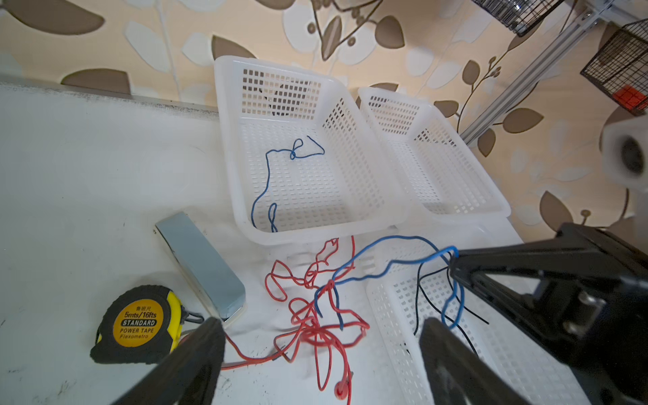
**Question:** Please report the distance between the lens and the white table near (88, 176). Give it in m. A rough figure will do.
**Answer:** 0.32m

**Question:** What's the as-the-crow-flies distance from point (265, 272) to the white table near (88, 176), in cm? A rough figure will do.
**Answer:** 28cm

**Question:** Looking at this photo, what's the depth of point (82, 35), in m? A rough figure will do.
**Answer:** 0.35m

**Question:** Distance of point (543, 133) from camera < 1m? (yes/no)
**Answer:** yes

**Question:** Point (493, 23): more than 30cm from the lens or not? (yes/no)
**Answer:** yes

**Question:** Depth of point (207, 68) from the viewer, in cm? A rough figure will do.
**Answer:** 43cm

